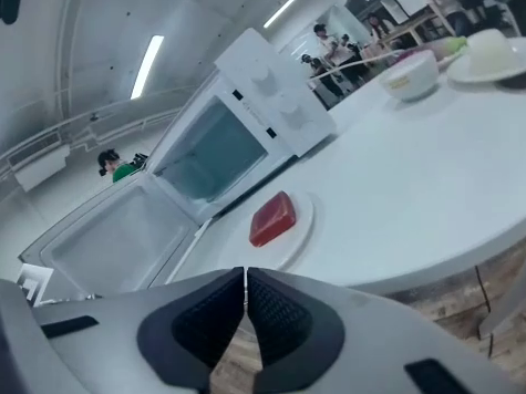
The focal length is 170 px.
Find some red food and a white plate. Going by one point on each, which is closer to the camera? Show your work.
Red food: pixel (274, 217), depth ≈ 18.3 cm
White plate: pixel (281, 250), depth ≈ 15.9 cm
Comparison: 15.9 < 18.3
Closer: white plate
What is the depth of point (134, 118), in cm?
321.4
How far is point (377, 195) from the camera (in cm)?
12.3
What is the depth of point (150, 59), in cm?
201.1
